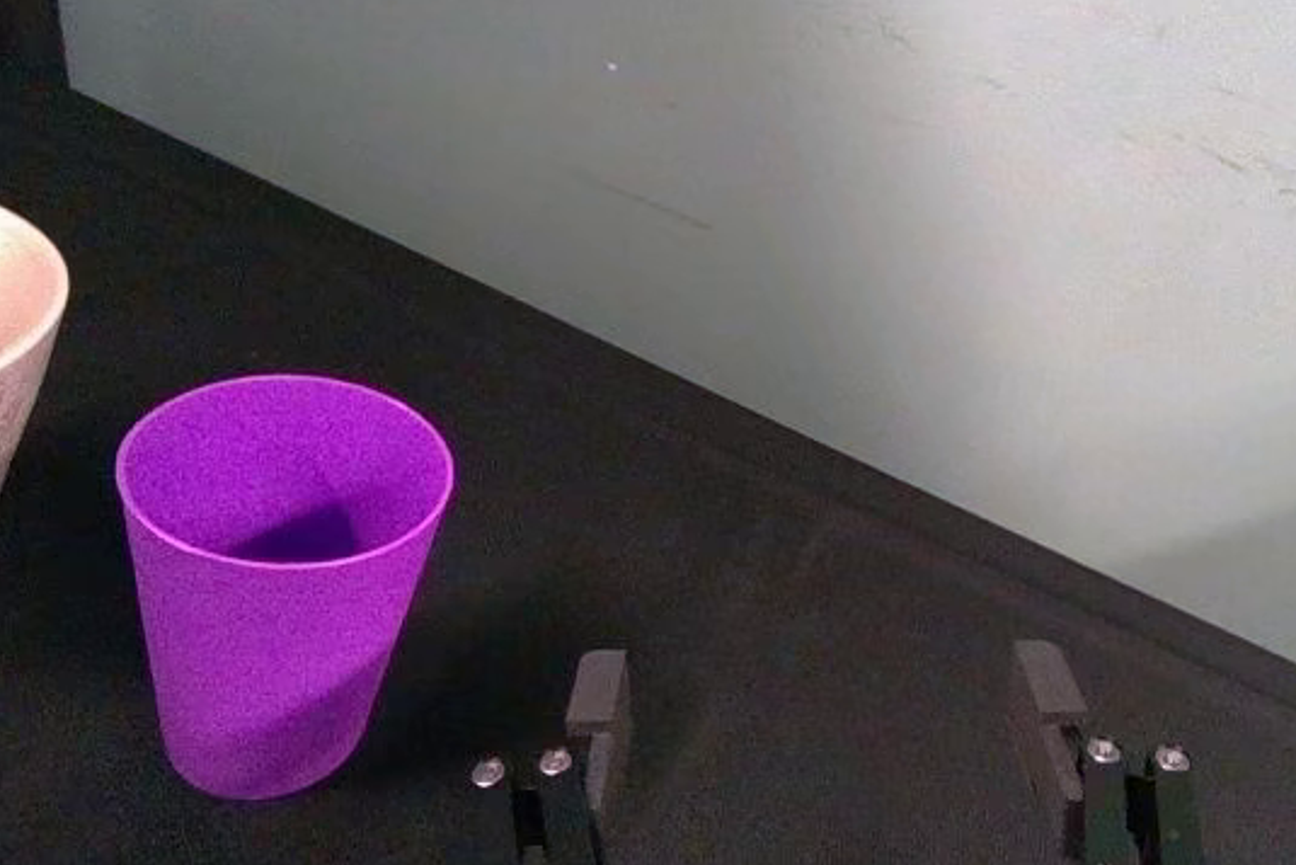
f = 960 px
The cup seen at [284, 495] appears at a camera distance of 23.7 cm.
The physical width of the cup seen at [284, 495] comes out to 5.6 cm.
Measured along its longest side, the cup seen at [284, 495] is about 9.9 cm.
